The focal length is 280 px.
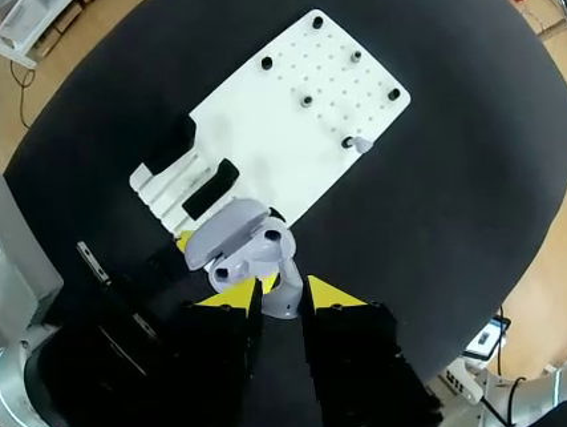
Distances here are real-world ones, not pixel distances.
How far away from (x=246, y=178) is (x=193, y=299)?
0.484ft

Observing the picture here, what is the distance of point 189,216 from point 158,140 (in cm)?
9.1

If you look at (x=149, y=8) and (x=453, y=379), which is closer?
(x=149, y=8)

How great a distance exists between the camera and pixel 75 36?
93.8 cm

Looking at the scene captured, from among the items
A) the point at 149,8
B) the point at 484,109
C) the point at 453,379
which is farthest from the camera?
the point at 453,379

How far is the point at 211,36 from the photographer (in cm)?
27.0

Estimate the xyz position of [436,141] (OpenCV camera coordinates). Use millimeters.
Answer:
(179, -80, 287)

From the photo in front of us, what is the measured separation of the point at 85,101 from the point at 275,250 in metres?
0.32

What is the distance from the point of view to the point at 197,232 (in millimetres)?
128

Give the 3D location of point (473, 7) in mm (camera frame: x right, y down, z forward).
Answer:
(297, -309, 271)

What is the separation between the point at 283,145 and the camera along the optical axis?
0.28 m

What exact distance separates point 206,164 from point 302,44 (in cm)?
16.8

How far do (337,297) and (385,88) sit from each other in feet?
0.86

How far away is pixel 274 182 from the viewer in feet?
0.92

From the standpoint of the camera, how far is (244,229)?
13.0 cm

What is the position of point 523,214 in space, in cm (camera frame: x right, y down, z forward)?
(35.1, 1.6, 30.1)

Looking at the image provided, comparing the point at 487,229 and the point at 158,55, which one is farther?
the point at 487,229

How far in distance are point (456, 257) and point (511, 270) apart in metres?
0.13

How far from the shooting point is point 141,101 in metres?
0.28

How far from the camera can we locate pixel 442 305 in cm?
30.8

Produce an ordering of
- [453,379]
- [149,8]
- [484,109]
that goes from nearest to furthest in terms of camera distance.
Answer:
[149,8] → [484,109] → [453,379]

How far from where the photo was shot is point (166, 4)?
262 mm

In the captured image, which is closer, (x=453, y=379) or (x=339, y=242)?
(x=339, y=242)
